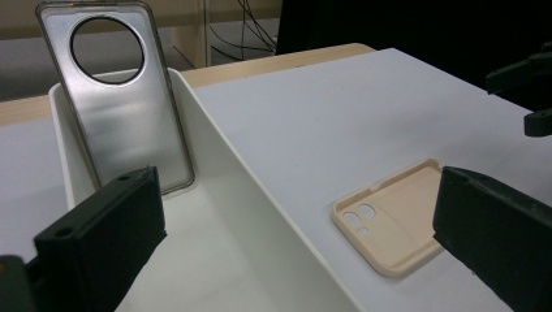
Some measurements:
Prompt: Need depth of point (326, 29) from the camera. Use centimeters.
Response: 143.6cm

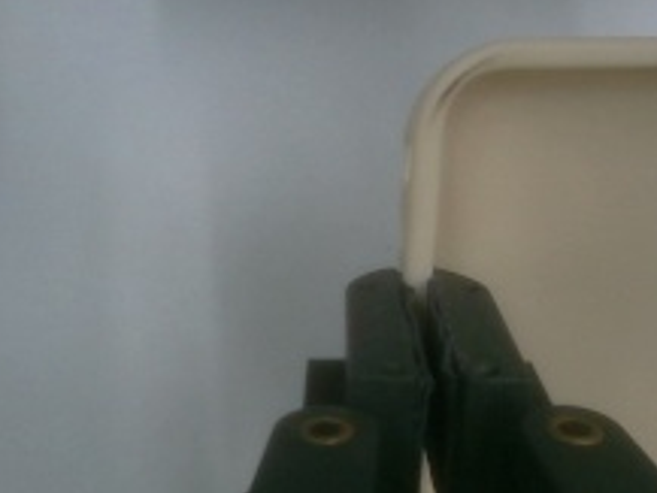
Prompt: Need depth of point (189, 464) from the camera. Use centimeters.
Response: 17.1cm

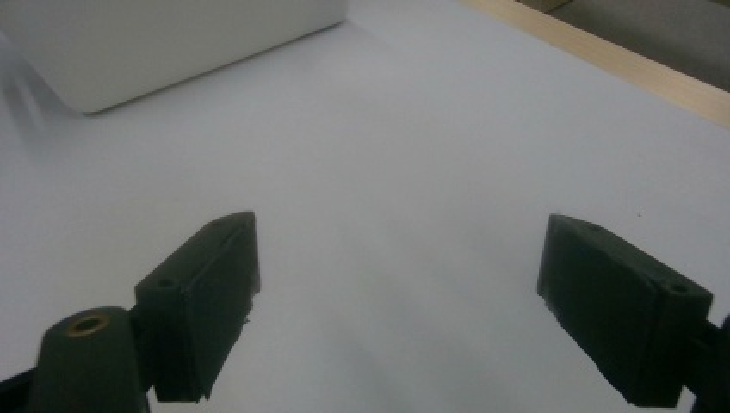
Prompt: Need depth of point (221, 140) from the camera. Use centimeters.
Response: 27.4cm

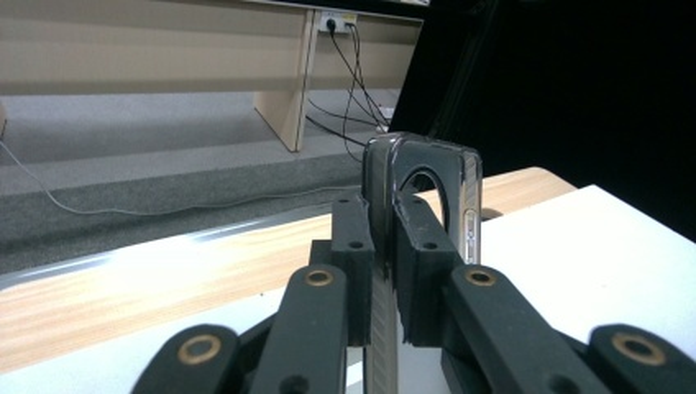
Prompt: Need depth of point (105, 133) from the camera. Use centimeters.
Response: 164.2cm

